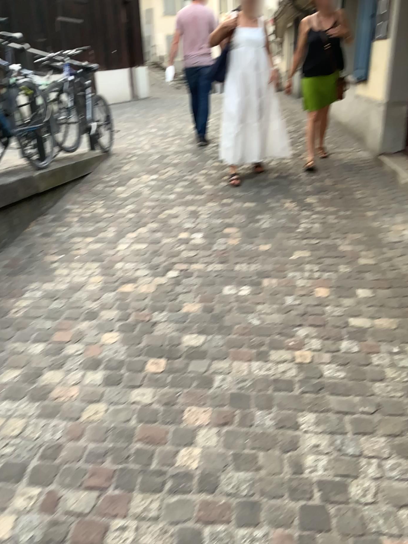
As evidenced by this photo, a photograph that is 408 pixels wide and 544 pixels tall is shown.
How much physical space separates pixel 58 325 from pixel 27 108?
8.20 ft

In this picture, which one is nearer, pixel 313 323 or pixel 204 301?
pixel 313 323

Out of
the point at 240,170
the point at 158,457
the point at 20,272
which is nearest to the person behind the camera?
the point at 158,457

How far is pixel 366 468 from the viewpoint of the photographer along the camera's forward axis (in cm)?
162

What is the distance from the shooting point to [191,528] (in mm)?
1456

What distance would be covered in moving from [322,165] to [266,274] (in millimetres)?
2405

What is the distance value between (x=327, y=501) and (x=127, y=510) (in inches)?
25.2

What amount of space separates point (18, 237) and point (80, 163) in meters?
1.50

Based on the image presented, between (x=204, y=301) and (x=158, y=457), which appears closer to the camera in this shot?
(x=158, y=457)

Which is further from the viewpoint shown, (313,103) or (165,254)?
(313,103)

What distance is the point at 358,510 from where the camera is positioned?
148cm

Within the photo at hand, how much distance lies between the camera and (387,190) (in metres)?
4.16

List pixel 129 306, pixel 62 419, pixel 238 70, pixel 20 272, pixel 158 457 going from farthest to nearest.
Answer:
pixel 238 70 > pixel 20 272 > pixel 129 306 > pixel 62 419 > pixel 158 457

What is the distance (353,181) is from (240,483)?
3.46 metres

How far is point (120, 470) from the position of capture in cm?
166

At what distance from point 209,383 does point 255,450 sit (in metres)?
0.40

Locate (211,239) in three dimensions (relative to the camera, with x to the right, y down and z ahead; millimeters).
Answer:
(54, -232, 3381)

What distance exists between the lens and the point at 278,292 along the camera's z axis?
2.68 meters

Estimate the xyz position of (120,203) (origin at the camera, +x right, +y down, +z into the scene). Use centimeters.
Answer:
(-73, -60, 416)

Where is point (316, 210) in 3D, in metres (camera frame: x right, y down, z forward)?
(0.90, -0.49, 3.80)

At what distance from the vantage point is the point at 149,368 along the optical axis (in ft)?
7.05

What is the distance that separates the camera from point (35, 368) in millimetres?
2177

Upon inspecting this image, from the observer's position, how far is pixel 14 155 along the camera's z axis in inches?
163
